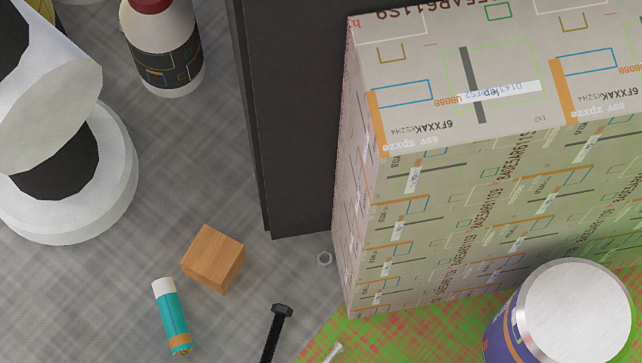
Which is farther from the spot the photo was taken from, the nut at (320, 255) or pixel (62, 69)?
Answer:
It would be the nut at (320, 255).
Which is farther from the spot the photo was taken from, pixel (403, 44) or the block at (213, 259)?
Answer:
It would be the block at (213, 259).
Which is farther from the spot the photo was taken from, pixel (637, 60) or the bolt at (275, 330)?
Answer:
It would be the bolt at (275, 330).
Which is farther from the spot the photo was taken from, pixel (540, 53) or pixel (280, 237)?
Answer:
It would be pixel (280, 237).
